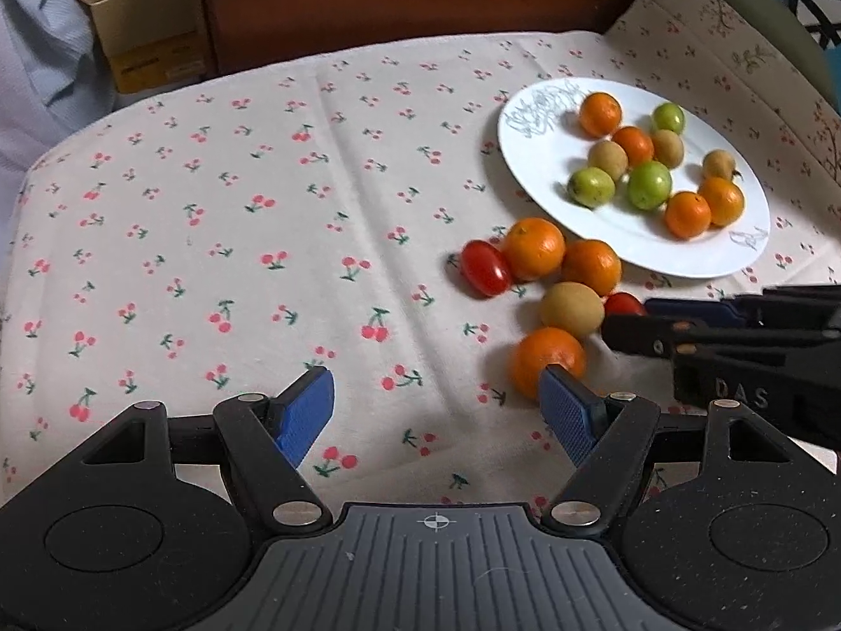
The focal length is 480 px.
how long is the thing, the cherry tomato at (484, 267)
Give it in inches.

1.2

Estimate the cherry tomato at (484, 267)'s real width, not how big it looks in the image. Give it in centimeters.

2.1

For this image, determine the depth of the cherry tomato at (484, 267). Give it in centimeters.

23.1

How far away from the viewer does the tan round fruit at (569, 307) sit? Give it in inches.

8.4

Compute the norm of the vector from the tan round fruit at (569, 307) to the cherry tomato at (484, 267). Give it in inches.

1.8

